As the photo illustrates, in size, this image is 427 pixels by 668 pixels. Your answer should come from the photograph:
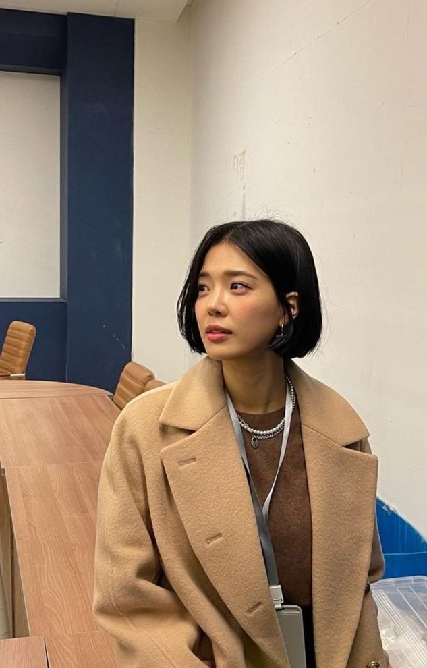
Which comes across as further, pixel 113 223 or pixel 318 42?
pixel 113 223

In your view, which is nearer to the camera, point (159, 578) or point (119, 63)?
point (159, 578)

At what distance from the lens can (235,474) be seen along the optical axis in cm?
94

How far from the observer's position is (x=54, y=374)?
516 centimetres

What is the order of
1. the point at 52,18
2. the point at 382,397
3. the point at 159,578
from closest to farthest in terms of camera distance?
the point at 159,578, the point at 382,397, the point at 52,18

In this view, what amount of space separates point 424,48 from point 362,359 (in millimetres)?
1012

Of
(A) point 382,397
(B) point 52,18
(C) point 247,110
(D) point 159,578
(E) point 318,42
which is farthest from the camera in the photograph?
(B) point 52,18

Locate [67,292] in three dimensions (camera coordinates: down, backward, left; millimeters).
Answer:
(-305, -4974, 1072)

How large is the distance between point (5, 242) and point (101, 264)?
0.88 meters

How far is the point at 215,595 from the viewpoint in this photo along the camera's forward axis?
3.09 feet

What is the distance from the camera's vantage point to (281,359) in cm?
107

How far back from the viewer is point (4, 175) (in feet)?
17.2

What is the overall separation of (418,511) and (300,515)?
1192mm

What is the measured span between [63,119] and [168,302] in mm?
1584

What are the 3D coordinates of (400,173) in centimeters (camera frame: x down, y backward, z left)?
(-50, -212, -58)

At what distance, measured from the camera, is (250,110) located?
3.61 m

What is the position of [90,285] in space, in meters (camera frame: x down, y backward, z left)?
(-0.36, -4.98, 0.91)

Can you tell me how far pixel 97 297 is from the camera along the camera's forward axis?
5.00m

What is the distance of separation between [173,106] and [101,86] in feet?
1.77

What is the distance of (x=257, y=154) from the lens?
11.5 ft

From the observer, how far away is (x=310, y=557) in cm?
99

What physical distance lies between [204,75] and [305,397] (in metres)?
3.99

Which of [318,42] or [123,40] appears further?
[123,40]
